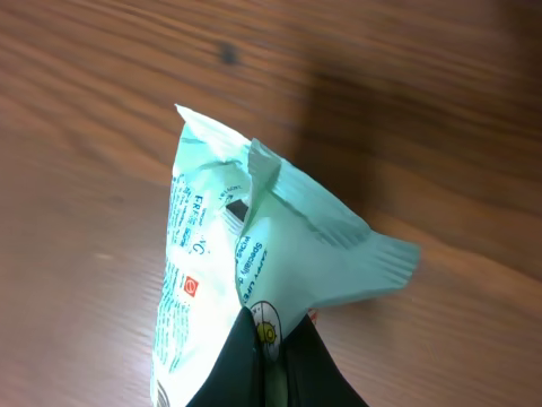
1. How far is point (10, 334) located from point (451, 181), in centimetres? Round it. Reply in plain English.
In the real scene, point (10, 334) and point (451, 181) are separated by 28cm, point to point.
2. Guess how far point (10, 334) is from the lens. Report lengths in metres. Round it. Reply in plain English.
The distance between the lens and point (10, 334) is 0.23m.
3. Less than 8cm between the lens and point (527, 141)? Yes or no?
No
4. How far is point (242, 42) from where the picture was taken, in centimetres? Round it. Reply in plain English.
In this image, the depth of point (242, 42) is roughly 20cm.
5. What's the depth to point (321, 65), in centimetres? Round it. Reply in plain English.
Point (321, 65) has a depth from the camera of 19cm.
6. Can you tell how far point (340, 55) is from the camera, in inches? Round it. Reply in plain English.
The distance from the camera to point (340, 55) is 8in.
